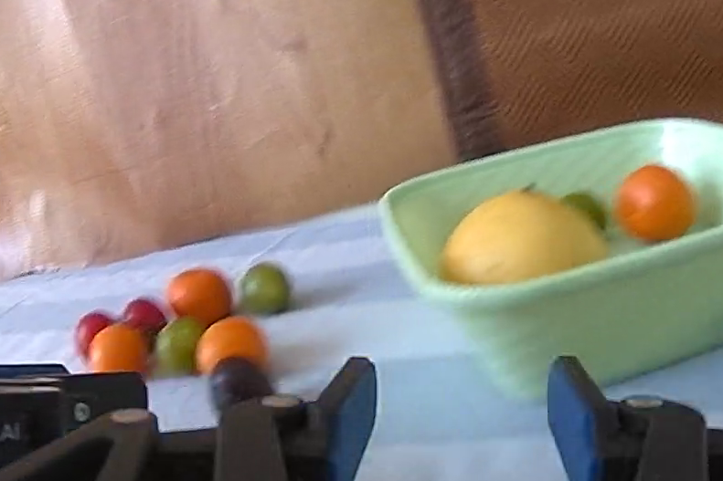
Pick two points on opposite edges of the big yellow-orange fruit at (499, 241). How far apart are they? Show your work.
Physical span ≈ 5.5 cm
Endpoints: (440, 257), (587, 218)
Apparent span = √((587 − 440)² + (257 − 218)²) = 152 px
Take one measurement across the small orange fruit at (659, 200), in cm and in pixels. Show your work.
Physical span ≈ 3.7 cm
Endpoints: (628, 232), (682, 178)
Apparent span = √((682 − 628)² + (232 − 178)²) = 76 px
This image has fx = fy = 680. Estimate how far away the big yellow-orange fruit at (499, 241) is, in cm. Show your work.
Distance from the camera = focal length × physical span ÷ apparent span = 680 × 5.5 ÷ 152 = 24.6 cm
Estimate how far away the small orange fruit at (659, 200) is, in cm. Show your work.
Distance from the camera = focal length × physical span ÷ apparent span = 680 × 3.7 ÷ 76 = 33.1 cm
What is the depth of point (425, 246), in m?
0.324
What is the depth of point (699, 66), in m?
0.468
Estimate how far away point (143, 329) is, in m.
0.332
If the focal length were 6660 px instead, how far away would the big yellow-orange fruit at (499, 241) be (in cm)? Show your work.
Distance from the camera = focal length × physical span ÷ apparent span = 6660 × 5.5 ÷ 152 = 241.0 cm
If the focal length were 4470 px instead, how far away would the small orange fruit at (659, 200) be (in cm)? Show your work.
Distance from the camera = focal length × physical span ÷ apparent span = 4470 × 3.7 ÷ 76 = 217.6 cm
